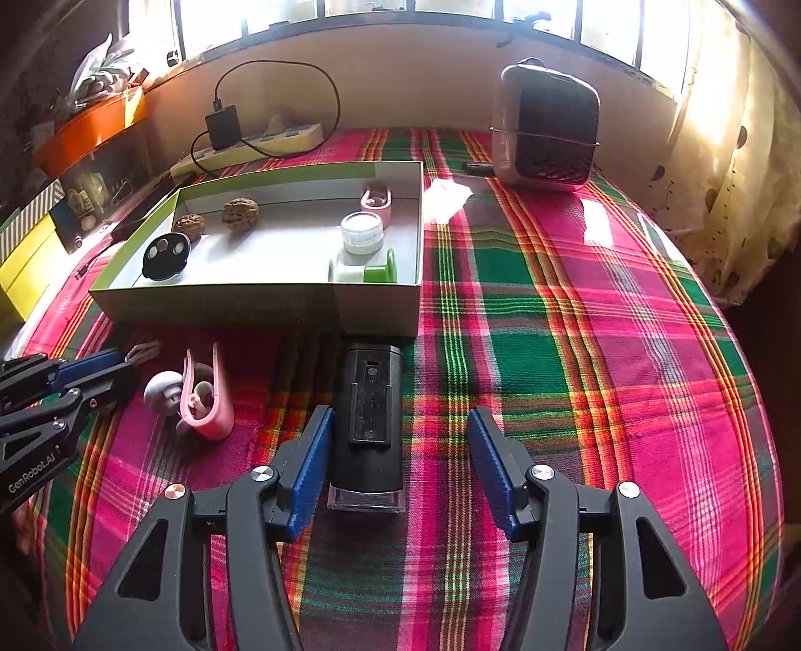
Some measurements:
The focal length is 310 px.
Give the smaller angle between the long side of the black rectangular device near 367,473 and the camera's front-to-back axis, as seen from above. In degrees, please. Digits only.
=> 0
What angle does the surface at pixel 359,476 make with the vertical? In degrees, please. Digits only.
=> 81
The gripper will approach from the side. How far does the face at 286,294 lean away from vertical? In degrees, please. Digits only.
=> 0
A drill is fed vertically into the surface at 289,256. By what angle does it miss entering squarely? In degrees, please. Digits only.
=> 2
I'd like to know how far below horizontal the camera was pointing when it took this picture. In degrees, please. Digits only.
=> 50
